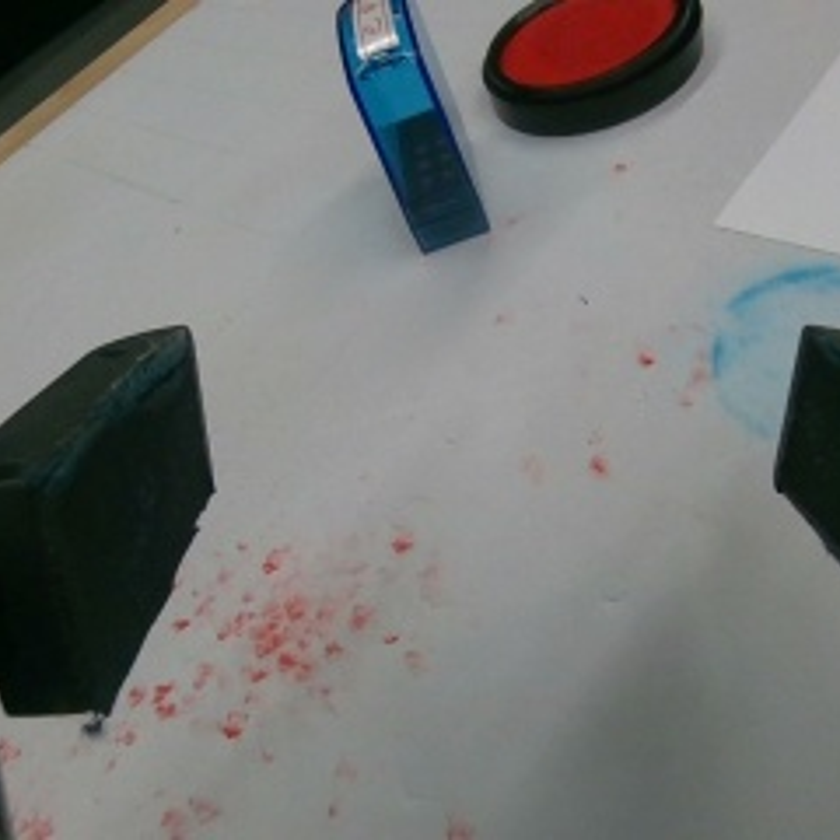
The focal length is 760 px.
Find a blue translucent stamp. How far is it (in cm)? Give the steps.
Pixel: (390, 64)
Opposite edges: (371, 134), (443, 106)
Size in pixels = sqrt((443 - 371)**2 + (134 - 106)**2) = 77 px
True size ~ 1.9 cm
Depth = focal length * true size / size in pixels = 760 * 1.9 / 77 = 18.8 cm
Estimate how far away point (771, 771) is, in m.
0.118
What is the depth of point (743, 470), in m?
0.149
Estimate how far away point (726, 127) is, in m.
0.209
